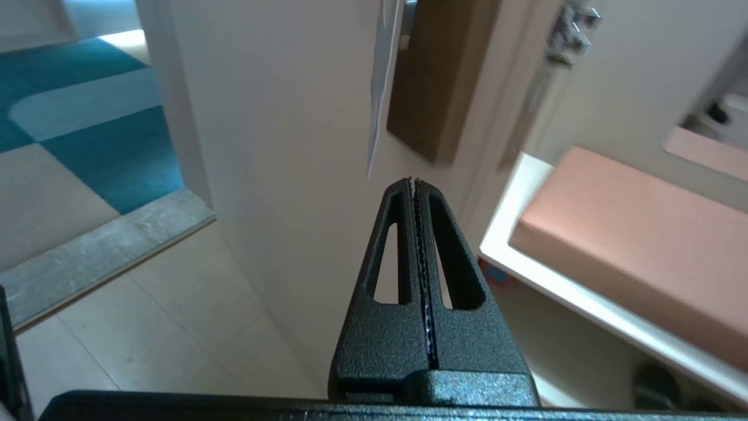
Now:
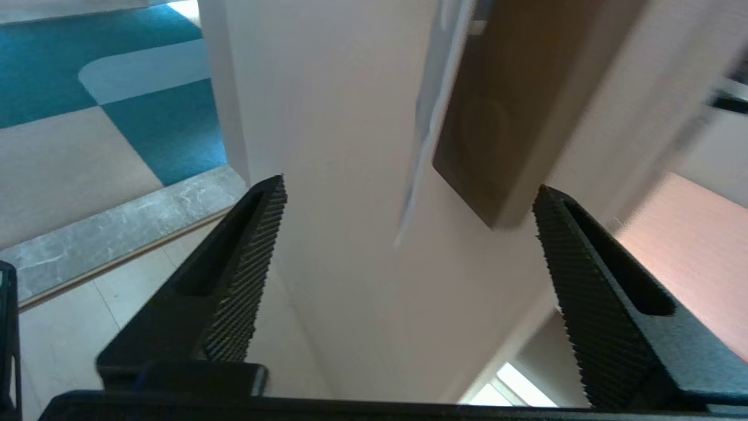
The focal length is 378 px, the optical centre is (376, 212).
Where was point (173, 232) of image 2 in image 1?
[137, 257]
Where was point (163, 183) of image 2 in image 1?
[120, 212]
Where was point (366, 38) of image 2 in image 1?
[323, 45]
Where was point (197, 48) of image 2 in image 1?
[137, 79]
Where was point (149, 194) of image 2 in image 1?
[106, 224]
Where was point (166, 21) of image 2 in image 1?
[100, 54]
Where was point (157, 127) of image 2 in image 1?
[105, 158]
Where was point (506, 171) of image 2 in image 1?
[436, 121]
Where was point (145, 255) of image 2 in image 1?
[111, 283]
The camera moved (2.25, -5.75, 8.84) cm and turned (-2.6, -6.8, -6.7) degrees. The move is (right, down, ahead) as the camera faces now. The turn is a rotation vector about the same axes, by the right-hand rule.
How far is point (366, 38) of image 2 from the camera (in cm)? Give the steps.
Match in image 1: (323, 45)
Lens distortion: small
Without the rotation = (323, 45) rotated by (2.6, 6.8, 6.7) degrees = (389, 23)
Shift in x = 389 - 366 = 23 px
Pixels from centre = 389 - 376 = 13 px
Depth = (focal length × move right - pixels from centre × move ahead) / shift = (378 × 2.25 - 13 × 8.84) / 23 = (850.5 - 114.92) / 23 = 735.58 / 23 = 32.0 cm
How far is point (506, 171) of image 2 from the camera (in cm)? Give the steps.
Match in image 1: (436, 121)
Lens distortion: small
Without the rotation = (436, 121) rotated by (2.6, 6.8, 6.7) degrees = (496, 110)
Shift in y = 110 - 171 = -61 px
Pixels from centre = 110 - 212 = -102 px
Depth = (focal length × move down - pixels from centre × move ahead) / shift = (378 × (-5.75) - (-102) × 8.84) / (-61) = (-2173.5 - (-901.68)) / (-61) = -1271.82 / (-61) = 20.8 cm
